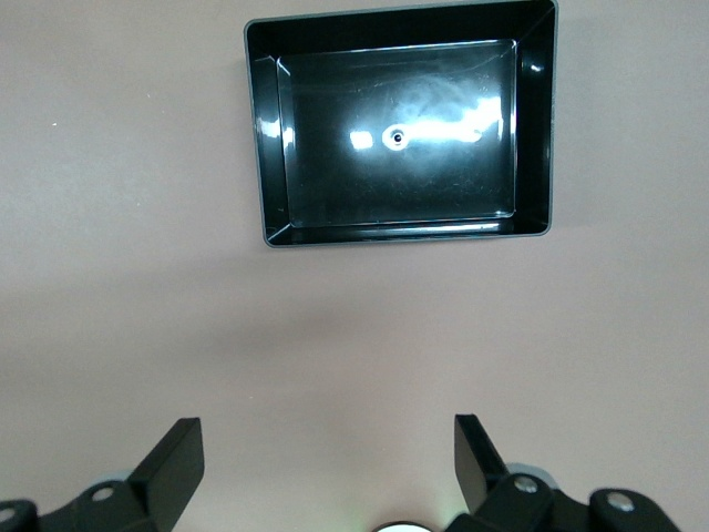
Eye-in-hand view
depth of pixel (294, 468) - 66.5 centimeters.
range delta pixel (486, 79) minus pixel (125, 489) - 42.3 centimeters.
pixel (339, 385) observed depth - 63.1 centimeters.
camera depth of pixel (558, 210) - 55.9 centimeters.
measured depth of pixel (638, 165) - 54.0 centimeters.
lens-to-pixel (372, 166) distance - 56.1 centimeters.
